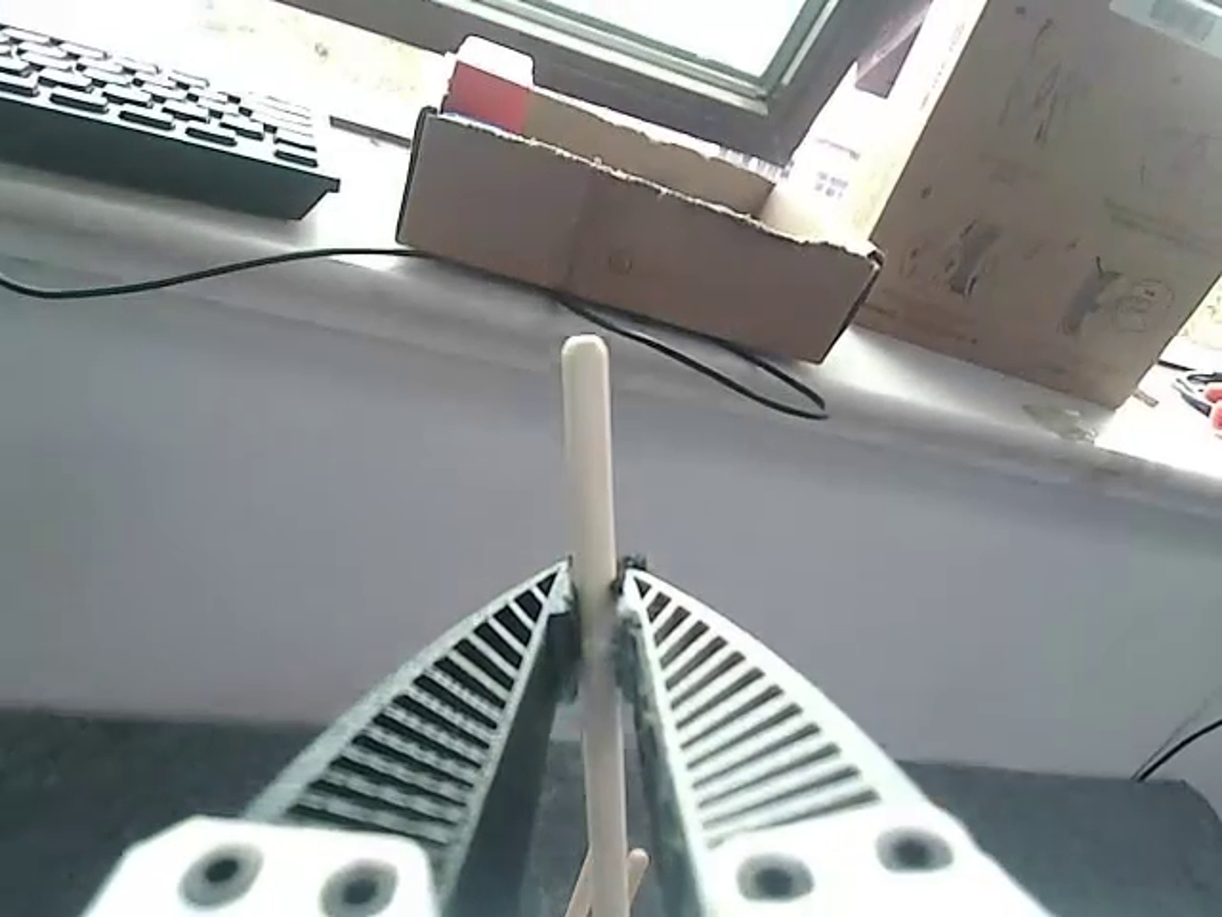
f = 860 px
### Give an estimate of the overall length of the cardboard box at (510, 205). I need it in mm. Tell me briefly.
The longest side of the cardboard box at (510, 205) is approximately 181 mm.

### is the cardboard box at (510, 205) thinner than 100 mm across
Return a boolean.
True

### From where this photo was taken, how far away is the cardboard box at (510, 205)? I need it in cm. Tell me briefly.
The depth of the cardboard box at (510, 205) is 32.0 cm.

